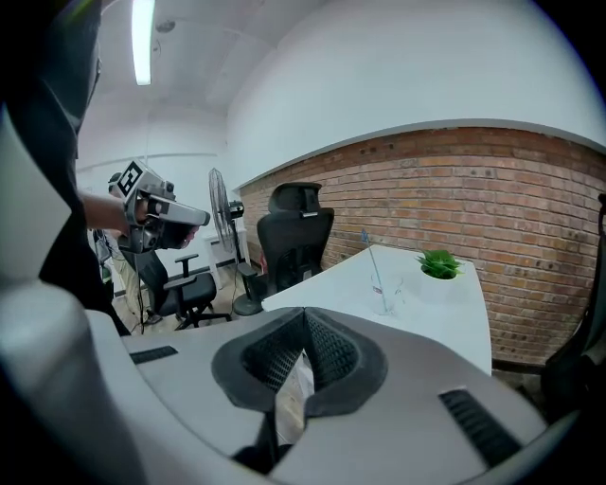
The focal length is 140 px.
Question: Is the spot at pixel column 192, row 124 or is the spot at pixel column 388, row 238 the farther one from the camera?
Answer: spot at pixel column 192, row 124

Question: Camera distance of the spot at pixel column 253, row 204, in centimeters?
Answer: 219

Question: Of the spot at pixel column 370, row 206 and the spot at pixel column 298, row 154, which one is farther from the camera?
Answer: spot at pixel column 298, row 154

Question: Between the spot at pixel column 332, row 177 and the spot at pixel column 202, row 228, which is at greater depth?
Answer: spot at pixel column 202, row 228

